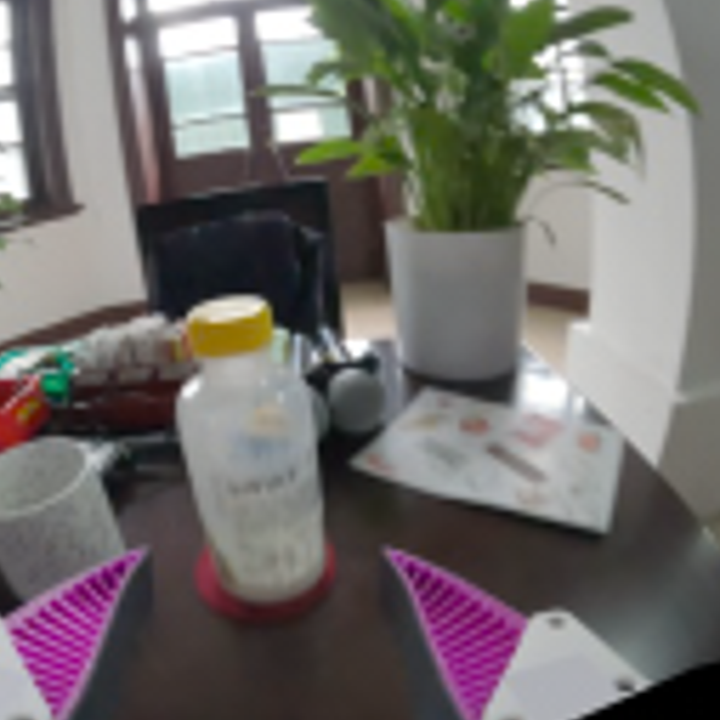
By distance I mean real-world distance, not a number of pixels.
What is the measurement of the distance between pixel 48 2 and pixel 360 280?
3.13m

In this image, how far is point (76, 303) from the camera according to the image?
3.06m

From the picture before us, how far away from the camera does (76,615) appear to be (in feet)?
0.31

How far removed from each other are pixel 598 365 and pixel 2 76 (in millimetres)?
3802

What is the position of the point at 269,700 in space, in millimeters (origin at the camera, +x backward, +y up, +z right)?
(-199, -168, -35)

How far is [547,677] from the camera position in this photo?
3.08 inches

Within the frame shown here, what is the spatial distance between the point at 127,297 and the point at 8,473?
10.868ft

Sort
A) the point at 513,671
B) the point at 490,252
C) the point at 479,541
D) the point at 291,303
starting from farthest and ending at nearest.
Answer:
the point at 291,303
the point at 490,252
the point at 479,541
the point at 513,671

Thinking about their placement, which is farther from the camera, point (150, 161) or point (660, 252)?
point (150, 161)

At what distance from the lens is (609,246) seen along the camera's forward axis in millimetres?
1210

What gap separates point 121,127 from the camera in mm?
2733

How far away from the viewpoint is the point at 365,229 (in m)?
3.57

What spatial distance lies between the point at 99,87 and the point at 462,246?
327.5 cm

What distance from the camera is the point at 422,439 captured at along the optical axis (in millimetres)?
429

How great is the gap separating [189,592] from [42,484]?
0.14 meters

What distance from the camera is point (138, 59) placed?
2760 mm

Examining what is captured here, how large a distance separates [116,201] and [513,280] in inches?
125.51

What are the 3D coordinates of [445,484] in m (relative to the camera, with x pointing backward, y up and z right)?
(-0.365, -0.093, 0.067)

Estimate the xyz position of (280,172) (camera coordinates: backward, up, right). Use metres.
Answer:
(-3.374, 1.351, -0.530)

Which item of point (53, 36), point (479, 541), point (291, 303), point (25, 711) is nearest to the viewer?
point (25, 711)

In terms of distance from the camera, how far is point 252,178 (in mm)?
3355

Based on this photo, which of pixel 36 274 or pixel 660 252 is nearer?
pixel 660 252

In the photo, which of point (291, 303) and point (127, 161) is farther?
point (127, 161)
